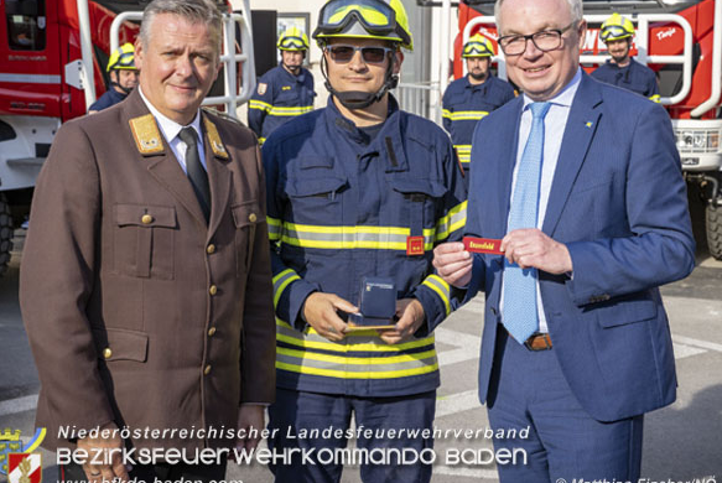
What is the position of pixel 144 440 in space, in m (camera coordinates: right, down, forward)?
(-0.54, 0.50, 2.48)

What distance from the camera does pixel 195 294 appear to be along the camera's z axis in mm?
2499

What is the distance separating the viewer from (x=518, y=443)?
2726mm

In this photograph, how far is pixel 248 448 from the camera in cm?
277

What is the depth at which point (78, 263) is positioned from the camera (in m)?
2.35

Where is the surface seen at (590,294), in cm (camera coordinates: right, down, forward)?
(59, 13, 251)

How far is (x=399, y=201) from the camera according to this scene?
2.94 m

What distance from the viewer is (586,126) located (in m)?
2.60

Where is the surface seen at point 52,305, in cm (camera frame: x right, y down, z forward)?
(-73, 15, 234)

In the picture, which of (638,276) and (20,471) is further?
(20,471)

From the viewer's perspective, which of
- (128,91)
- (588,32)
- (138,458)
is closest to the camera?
(138,458)

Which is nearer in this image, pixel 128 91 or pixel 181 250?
pixel 181 250

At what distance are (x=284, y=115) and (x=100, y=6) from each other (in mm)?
4380

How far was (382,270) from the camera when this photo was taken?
115 inches

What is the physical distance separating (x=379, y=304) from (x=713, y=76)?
6.41 m

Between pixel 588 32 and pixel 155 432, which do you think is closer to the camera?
pixel 155 432

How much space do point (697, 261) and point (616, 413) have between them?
297 inches

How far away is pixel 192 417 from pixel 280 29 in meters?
17.1

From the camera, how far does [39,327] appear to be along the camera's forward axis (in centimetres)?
236

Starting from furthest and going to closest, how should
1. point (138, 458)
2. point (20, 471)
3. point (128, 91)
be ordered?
1. point (128, 91)
2. point (20, 471)
3. point (138, 458)

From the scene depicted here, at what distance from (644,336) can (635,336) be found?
0.03 metres

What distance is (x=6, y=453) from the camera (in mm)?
4601

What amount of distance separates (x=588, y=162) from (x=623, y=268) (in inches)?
11.8
